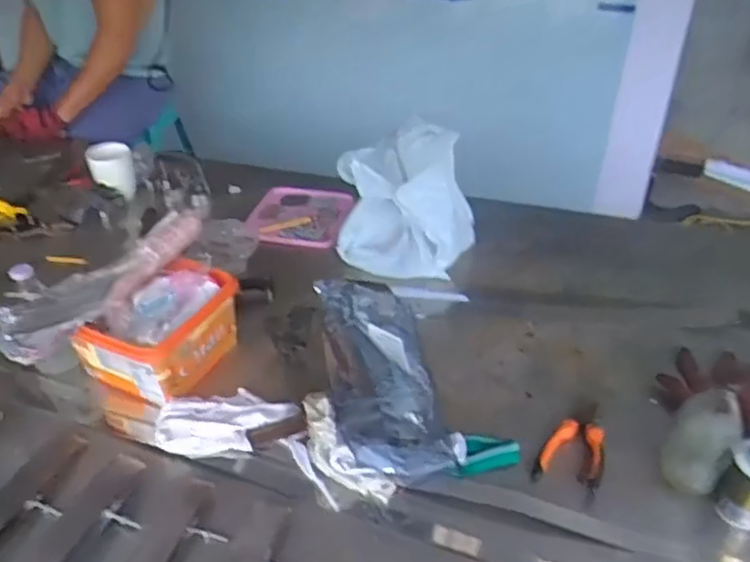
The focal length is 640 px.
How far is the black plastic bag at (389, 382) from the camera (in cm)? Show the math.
Edges: (332, 278), (412, 481)
Physical size ≈ 30.6 cm
Size in the image = √((412 - 332)² + (481 - 278)²) = 218 px
Depth = focal length × physical size / size in the image = 640 × 30.6 / 218 = 89.8 cm
